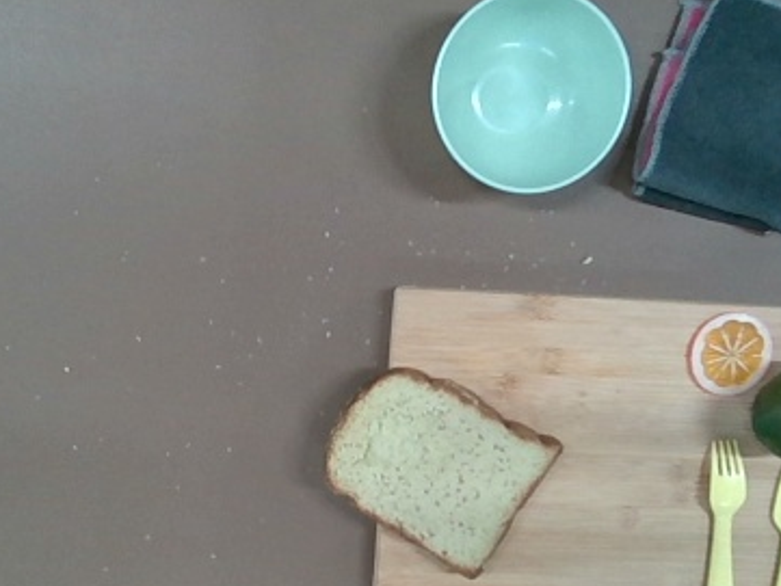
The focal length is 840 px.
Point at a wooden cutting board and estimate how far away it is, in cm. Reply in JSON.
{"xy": [606, 541], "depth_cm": 60.4}
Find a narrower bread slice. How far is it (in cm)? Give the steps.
Location: (422, 455)
Opposite edges: (349, 406), (515, 511)
Apparent span = sqrt((515 - 349)^2 + (511 - 406)^2) = 196 px
Real span ≈ 13.7 cm
Depth = focal length * real span / apparent span = 840 * 13.7 / 196 = 58.7 cm
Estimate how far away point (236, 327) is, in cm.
58.1
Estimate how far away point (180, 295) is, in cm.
57.5
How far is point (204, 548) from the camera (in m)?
0.615
